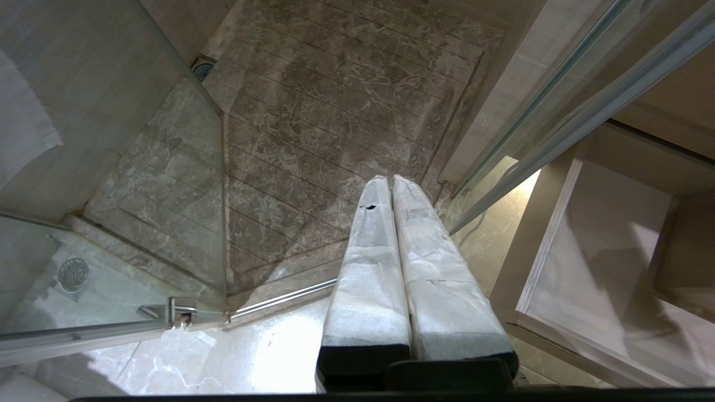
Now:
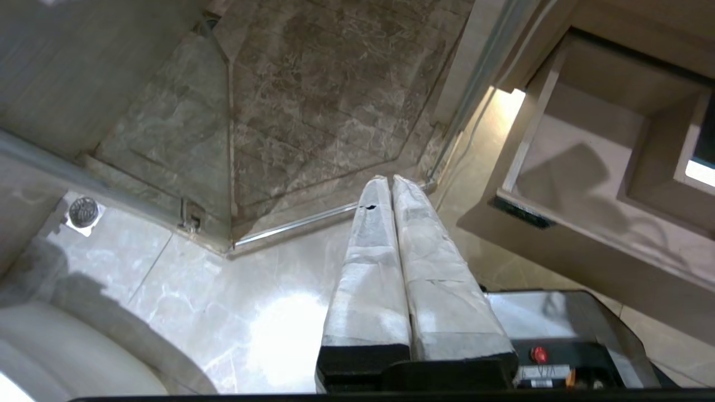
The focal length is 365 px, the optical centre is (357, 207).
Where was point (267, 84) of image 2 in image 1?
[265, 136]
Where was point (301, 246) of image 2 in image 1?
[300, 317]
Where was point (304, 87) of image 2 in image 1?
[304, 140]
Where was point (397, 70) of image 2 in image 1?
[402, 121]
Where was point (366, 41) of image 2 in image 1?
[369, 89]
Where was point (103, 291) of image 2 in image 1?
[90, 365]
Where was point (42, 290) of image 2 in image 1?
[27, 363]
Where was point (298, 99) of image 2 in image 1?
[297, 154]
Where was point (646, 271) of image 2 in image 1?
out of view
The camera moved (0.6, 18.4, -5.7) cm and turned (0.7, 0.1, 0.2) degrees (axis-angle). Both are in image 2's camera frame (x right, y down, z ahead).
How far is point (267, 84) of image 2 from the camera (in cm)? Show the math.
In image 1: (265, 136)
Lens distortion: small
Corrected for the turn = (265, 136) rotated by (-0.7, -0.1, -0.2) degrees = (264, 141)
Disparity in y = 141 - 84 = 57 px
Pixels from centre = 141 - 207 = -66 px
Depth = (focal length · move down - pixels from centre · move ahead) / disparity = (365 · 18.4 - (-66) · (-5.7)) / 57 = (6716 - 376.2) / 57 = 6339.8 / 57 = 111.2 cm
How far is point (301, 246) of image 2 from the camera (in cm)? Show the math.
In image 1: (300, 317)
Lens distortion: small
Corrected for the turn = (300, 317) rotated by (-0.7, -0.1, -0.2) degrees = (300, 322)
Disparity in y = 322 - 246 = 76 px
Pixels from centre = 322 - 207 = 115 px
Depth = (focal length · move down - pixels from centre · move ahead) / disparity = (365 · 18.4 - 115 · (-5.7)) / 76 = (6716 - (-655.5)) / 76 = 7371.5 / 76 = 97.0 cm
